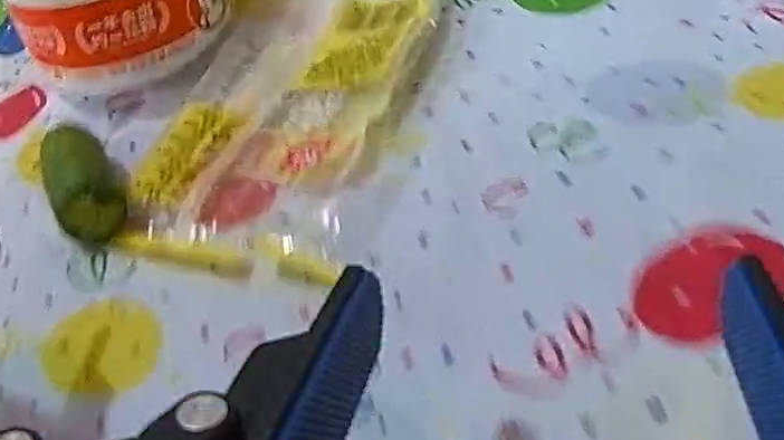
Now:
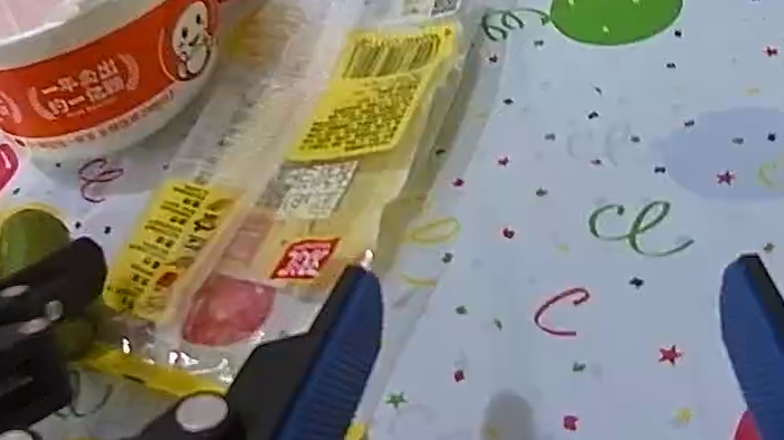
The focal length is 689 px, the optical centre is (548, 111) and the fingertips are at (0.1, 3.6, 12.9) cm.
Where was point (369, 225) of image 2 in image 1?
[356, 134]
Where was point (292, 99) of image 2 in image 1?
[293, 47]
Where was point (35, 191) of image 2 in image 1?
[68, 116]
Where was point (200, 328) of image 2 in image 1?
[215, 213]
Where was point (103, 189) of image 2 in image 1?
[128, 115]
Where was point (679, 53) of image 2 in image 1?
[611, 21]
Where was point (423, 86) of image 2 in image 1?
[402, 37]
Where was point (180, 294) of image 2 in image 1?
[198, 188]
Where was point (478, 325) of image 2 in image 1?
[441, 209]
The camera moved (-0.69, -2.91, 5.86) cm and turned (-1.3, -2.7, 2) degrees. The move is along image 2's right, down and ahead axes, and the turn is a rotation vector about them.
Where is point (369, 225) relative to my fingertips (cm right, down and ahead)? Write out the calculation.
In image 1: (356, 134)
Lens distortion: small
With the camera's turn undone = (356, 134) rotated by (1.3, 2.7, -2) degrees = (391, 124)
Disparity in y = 124 - 225 = -101 px
Pixels from centre = 124 - 111 = 13 px
Depth = (focal length * move down - pixels from centre * move ahead) / disparity = (689 * (-2.91) - 13 * 5.86) / (-101) = (-2004.99 - 76.18) / (-101) = -2081.17 / (-101) = 20.6 cm
Right of the camera ≈ -5.5 cm
Down from the camera ≈ 3.5 cm
From the fingertips = (right, down, depth) - fingertips = (-5.5, 3.5, 20.6) - (0.1, 3.6, 12.9) = (-5.6, -0.1, 7.7) cm
Between the fingers? no
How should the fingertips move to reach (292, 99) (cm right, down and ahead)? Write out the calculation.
In image 1: (293, 47)
Lens distortion: too large to triangulate
Depth by eye ≈ 25.3 cm
Right of the camera ≈ -9.9 cm
Down from the camera ≈ -0.4 cm
From the fingertips = (right, down, depth) - fingertips = (-9.9, -0.4, 25.3) - (0.1, 3.6, 12.9) = (-10.0, -4.0, 12.4) cm
Between the fingers? no
